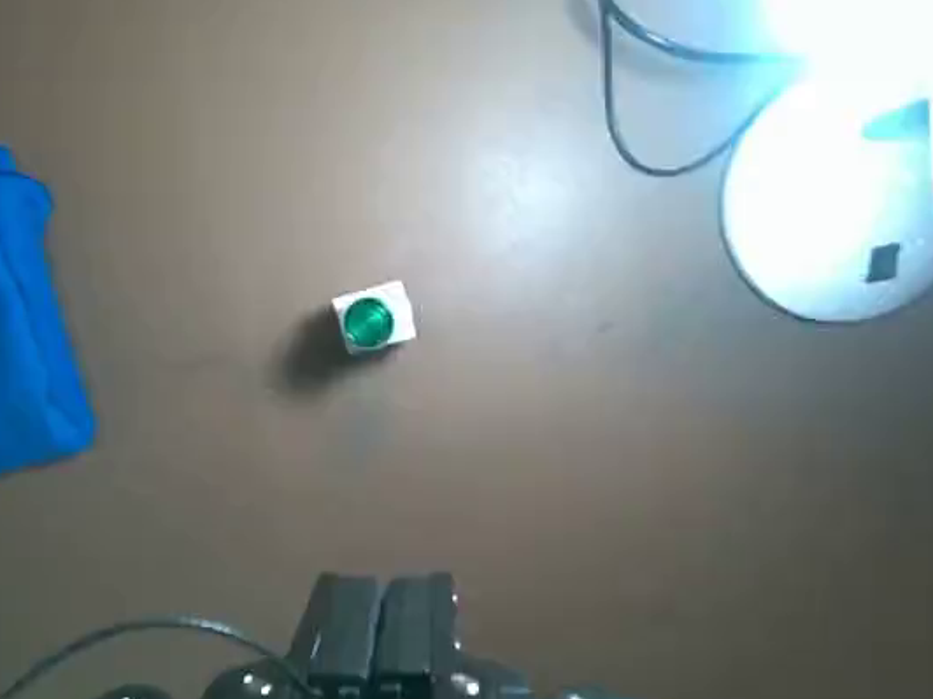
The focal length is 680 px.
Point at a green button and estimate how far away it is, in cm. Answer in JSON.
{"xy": [370, 323], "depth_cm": 31.9}
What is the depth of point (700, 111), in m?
0.374
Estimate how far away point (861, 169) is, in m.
0.365
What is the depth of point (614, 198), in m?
0.383
